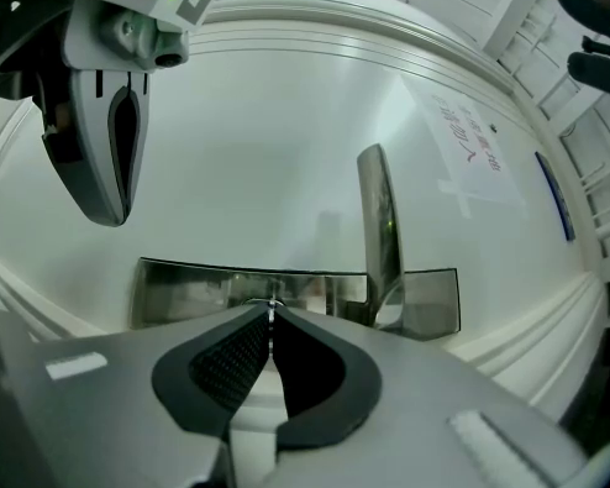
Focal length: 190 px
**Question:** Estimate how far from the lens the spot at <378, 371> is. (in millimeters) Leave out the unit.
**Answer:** 53

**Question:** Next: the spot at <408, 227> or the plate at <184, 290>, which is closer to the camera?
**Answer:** plate at <184, 290>

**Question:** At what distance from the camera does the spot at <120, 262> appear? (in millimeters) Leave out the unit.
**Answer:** 139

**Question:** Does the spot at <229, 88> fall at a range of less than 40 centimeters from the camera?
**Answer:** yes

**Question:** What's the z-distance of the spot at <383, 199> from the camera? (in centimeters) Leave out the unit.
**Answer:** 12

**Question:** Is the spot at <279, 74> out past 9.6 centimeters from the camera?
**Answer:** yes

